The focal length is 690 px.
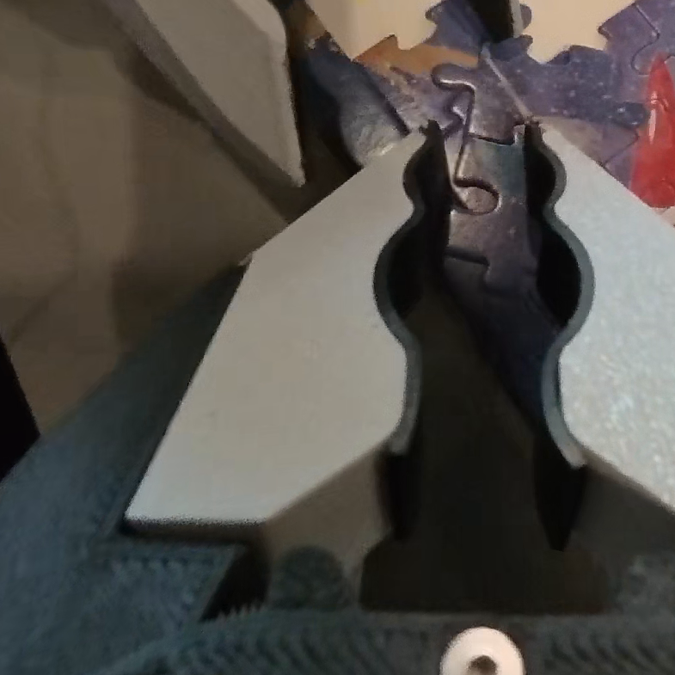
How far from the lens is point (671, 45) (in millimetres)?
140

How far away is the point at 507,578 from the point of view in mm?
151

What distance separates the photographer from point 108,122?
0.17 meters

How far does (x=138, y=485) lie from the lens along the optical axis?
7.6cm
